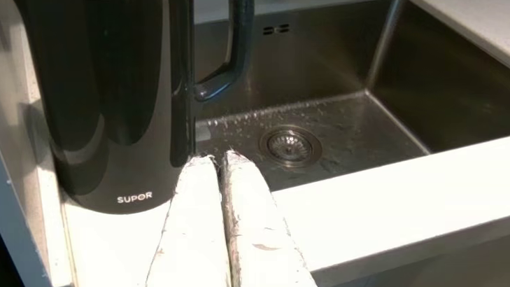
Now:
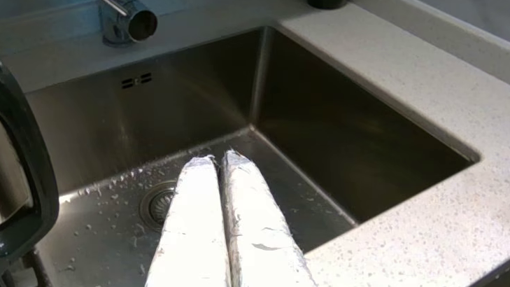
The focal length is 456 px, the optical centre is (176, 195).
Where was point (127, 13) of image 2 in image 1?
out of view
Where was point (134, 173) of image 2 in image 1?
[257, 114]
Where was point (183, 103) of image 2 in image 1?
[310, 58]
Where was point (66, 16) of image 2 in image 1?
out of view
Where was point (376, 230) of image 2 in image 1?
[485, 152]
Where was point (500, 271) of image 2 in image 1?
out of view
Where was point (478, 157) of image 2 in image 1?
out of view
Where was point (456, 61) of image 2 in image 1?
out of view
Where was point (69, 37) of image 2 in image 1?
out of view
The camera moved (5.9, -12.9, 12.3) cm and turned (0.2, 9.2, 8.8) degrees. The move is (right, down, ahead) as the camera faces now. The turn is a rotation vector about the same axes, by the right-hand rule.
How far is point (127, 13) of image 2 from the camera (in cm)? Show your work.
Match in image 1: out of view, so can't triangulate
Depth by eye ≈ 59.8 cm
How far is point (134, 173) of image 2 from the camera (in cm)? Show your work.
Match in image 1: (257, 114)
Lens distortion: small
With the camera's turn undone = (257, 114) rotated by (-0.2, -9.2, -8.8) degrees = (170, 111)
Disparity in y = 111 − 173 = -62 px
Pixels from centre = 111 − 195 = -84 px
Depth = (focal length × move down − pixels from centre × move ahead) / disparity = (456 × (-12.9) − (-84) × 12.3) / (-62) = (-5882.4 − (-1033.2)) / (-62) = -4849.2 / (-62) = 78.2 cm
